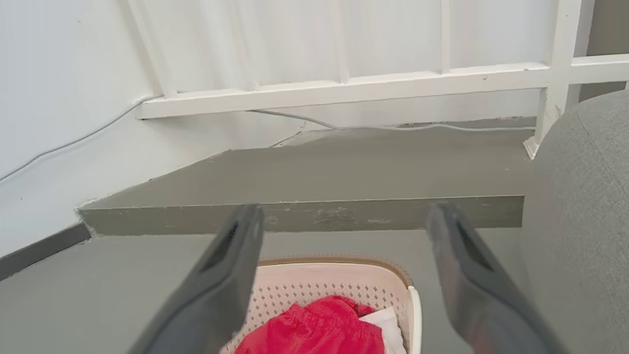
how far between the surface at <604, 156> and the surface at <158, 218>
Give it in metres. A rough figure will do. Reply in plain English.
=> Somewhere around 0.84 m.
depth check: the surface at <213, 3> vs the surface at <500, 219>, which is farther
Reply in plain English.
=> The more distant is the surface at <213, 3>.
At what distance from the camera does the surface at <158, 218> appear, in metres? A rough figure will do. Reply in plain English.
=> Maybe 0.94 m.
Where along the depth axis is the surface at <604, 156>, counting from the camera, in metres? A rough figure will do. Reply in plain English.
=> About 0.38 m.
